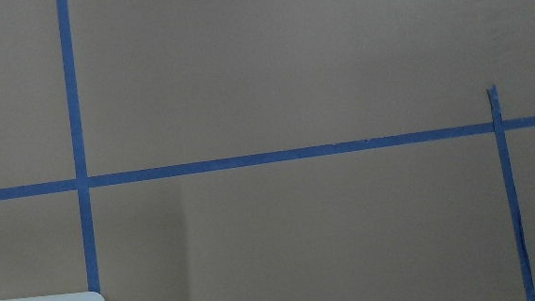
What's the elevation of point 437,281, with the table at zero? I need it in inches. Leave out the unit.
0.0

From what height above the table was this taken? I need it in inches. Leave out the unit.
15.7

